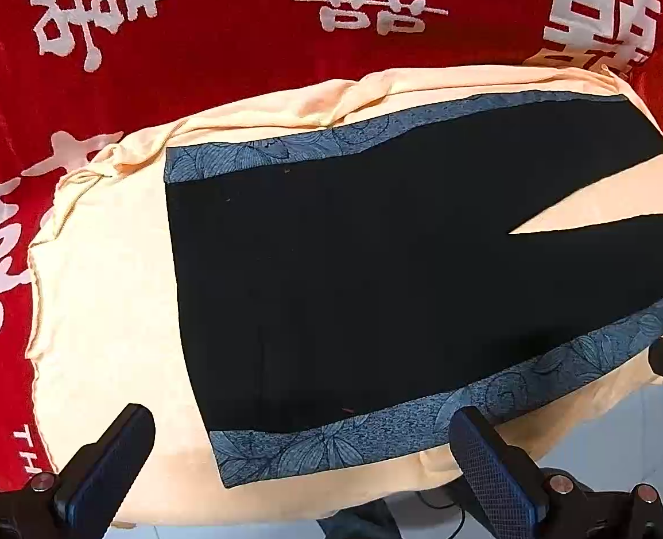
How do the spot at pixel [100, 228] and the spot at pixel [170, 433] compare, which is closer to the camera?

The spot at pixel [170, 433].

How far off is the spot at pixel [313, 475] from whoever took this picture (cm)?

30.1cm.

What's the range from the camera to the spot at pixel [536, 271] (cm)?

33.7cm.

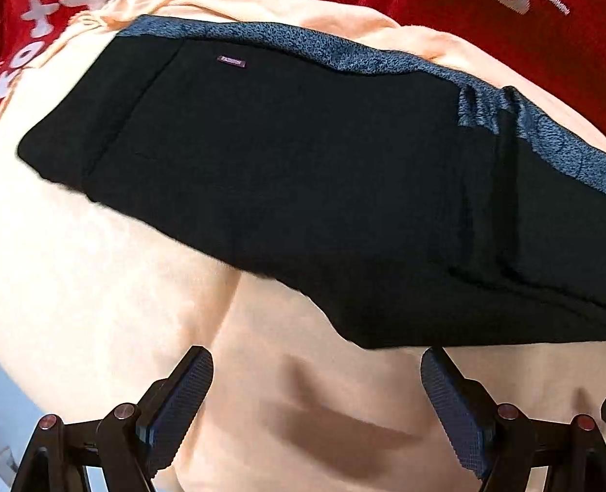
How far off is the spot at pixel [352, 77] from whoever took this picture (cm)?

20.7cm.

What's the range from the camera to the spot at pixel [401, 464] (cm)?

15.6cm.

